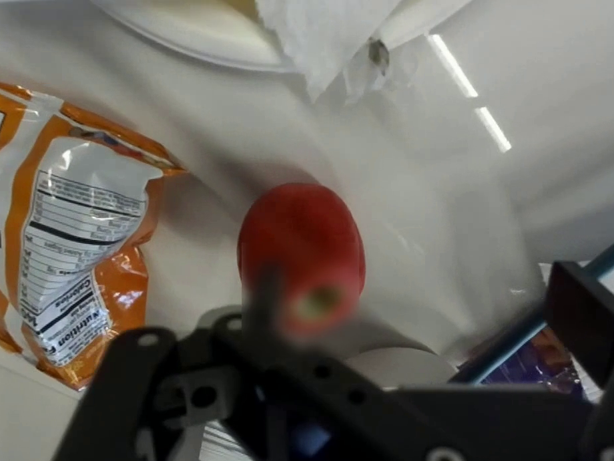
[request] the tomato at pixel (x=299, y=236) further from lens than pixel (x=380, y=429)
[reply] yes
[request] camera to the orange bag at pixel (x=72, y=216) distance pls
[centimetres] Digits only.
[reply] 22.3
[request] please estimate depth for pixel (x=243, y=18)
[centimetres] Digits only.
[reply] 20.4
